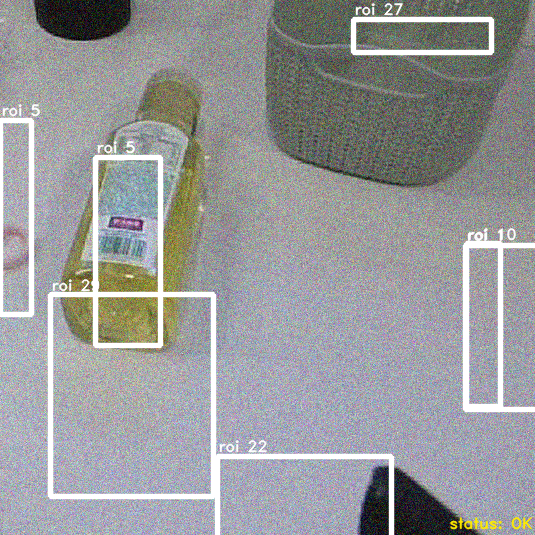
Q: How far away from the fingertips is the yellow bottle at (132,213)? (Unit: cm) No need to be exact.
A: about 29 cm
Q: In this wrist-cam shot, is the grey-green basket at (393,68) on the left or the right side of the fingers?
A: right
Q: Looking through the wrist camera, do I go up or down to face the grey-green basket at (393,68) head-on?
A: up
